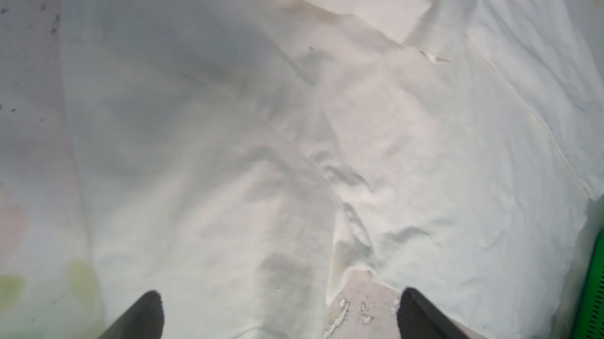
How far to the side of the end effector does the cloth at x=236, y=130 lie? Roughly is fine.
Laterally, the cloth at x=236, y=130 lies away from the gripper tips by 1 inch to the left.
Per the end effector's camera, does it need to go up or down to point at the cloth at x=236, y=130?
In the camera picture, the vertical way to aim at the cloth at x=236, y=130 is up.
